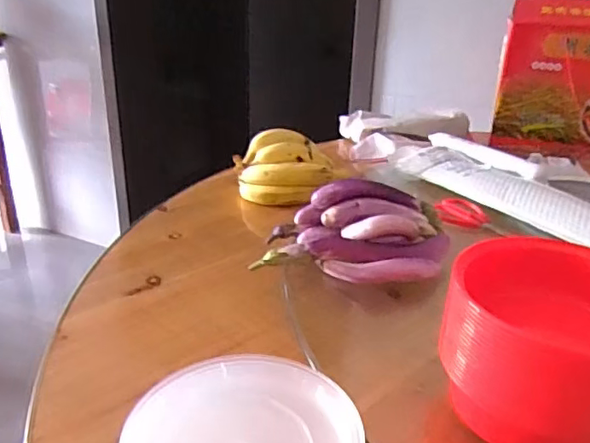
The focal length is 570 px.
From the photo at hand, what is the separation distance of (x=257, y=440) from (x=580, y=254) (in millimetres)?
316

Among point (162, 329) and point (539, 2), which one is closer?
point (162, 329)

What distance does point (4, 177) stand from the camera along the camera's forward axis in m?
2.525

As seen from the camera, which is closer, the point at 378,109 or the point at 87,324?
the point at 87,324

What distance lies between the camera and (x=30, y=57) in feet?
8.003

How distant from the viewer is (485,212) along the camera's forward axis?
862 mm

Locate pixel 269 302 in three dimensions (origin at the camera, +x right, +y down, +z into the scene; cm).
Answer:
(-3.0, 9.9, 69.2)

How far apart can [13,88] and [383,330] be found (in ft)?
7.638

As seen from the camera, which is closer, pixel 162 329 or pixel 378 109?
pixel 162 329

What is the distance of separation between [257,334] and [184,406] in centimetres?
20.1

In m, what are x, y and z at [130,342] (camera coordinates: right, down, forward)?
(-0.181, 0.133, 0.628)

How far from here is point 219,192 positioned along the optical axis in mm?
1020

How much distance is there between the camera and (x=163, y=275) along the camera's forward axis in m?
0.758

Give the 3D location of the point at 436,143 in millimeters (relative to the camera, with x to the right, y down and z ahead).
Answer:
(273, -151, 1104)

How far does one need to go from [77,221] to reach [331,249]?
2326mm

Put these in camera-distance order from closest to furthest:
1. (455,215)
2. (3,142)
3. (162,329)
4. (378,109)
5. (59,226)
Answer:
(162,329) < (455,215) < (378,109) < (3,142) < (59,226)

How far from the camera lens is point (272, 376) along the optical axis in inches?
19.25

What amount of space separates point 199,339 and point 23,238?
2.292 metres

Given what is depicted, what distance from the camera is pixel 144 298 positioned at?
70.8cm

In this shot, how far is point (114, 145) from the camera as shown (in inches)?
88.03

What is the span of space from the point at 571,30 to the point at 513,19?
120 millimetres

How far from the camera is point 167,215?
0.929m

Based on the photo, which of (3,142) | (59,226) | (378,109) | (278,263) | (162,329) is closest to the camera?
(162,329)
